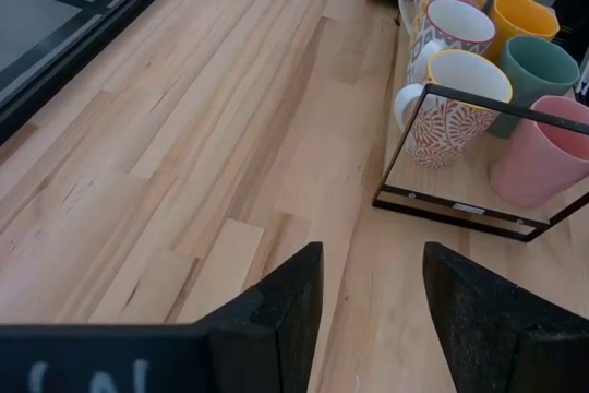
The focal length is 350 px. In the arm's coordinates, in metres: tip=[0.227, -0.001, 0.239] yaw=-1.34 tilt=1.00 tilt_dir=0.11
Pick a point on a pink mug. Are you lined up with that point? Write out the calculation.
Pink mug: at (552, 157)
Where the gripper would land if it went straight down: (304, 388)
Offset right in the picture ~ 0.205 m
Offset up in the picture ~ 0.178 m
Picture right, in the arm's axes = (cos(yaw), sin(yaw)) = (cos(-1.34), sin(-1.34)) = (0.229, -0.973)
Picture up, in the arm's axes = (-sin(yaw), cos(yaw)) = (0.973, 0.229)
Move = offset right * picture right + offset up * picture up = 0.205 * (0.229, -0.973) + 0.178 * (0.973, 0.229) = (0.220, -0.159) m
Target = tip + move = (0.227, -0.001) + (0.220, -0.159) = (0.447, -0.160) m
Distance to move = sqrt(0.220**2 + (-0.159)**2) = 0.271 m
Lined up (within 0.02 m)? 0.271 >= 0.02, so no
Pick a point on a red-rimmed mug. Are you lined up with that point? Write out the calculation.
Red-rimmed mug: at (457, 26)
Where the gripper would land if it went straight down: (304, 388)
Offset right in the picture ~ 0.131 m
Offset up in the picture ~ 0.342 m
Picture right, in the arm's axes = (cos(yaw), sin(yaw)) = (cos(-1.34), sin(-1.34)) = (0.229, -0.973)
Picture up, in the arm's axes = (-sin(yaw), cos(yaw)) = (0.973, 0.229)
Move = offset right * picture right + offset up * picture up = 0.131 * (0.229, -0.973) + 0.342 * (0.973, 0.229) = (0.363, -0.049) m
Target = tip + move = (0.227, -0.001) + (0.363, -0.049) = (0.590, -0.050) m
Distance to move = sqrt(0.363**2 + (-0.049)**2) = 0.366 m
Lined up (within 0.02 m)? 0.366 >= 0.02, so no
